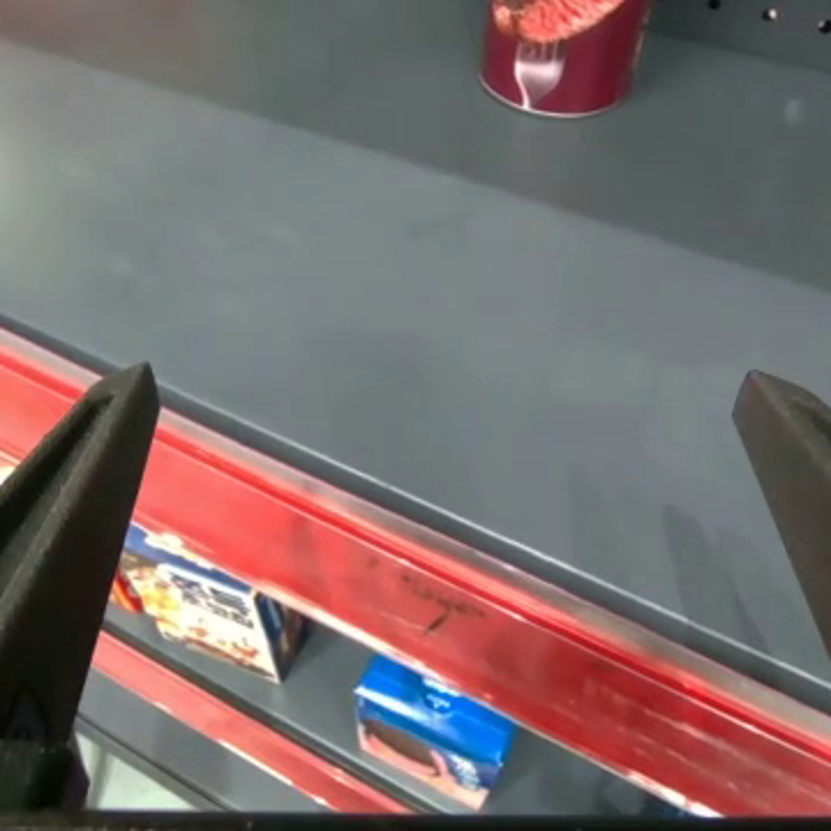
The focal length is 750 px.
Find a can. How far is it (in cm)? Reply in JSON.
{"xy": [564, 45], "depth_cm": 32.0}
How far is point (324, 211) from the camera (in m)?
0.309
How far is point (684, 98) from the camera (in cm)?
36.5
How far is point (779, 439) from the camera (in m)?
0.111
